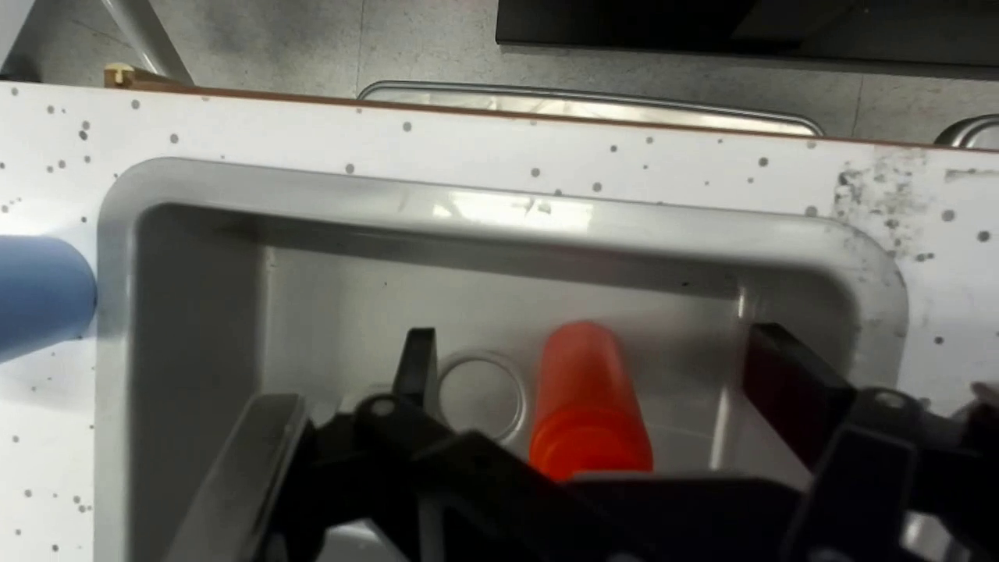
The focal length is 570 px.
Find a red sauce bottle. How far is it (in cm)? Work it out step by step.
Pixel: (589, 398)
Edge pixels: (535, 404), (635, 394)
Apparent size = sqrt((635 - 535)^2 + (404 - 394)^2) = 100 px
Real size: about 2.7 cm
Depth = focal length * real size / apparent size = 570 * 2.7 / 100 = 15.4 cm
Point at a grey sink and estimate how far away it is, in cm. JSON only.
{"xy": [328, 193], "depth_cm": 16.9}
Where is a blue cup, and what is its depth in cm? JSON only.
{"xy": [39, 292], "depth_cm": 17.6}
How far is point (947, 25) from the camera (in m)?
0.60
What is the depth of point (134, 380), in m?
0.20
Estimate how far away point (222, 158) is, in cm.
17.6
